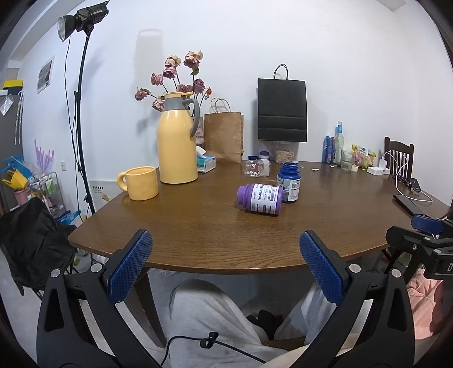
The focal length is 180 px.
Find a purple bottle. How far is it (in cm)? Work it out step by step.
Pixel: (263, 198)
Edge pixels: (236, 194), (281, 201)
Apparent size = √((281 − 236)² + (201 − 194)²) = 46 px
Real size ≈ 9.8 cm
Depth = focal length × real size ÷ apparent size = 180 × 9.8 ÷ 46 = 38.3 cm
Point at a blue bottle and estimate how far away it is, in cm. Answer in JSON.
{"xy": [288, 177], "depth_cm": 40.9}
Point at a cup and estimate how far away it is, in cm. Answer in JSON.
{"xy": [140, 184], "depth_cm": 42.5}
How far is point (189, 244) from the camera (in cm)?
27.9
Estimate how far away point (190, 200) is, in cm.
44.7
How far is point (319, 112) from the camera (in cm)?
85.2
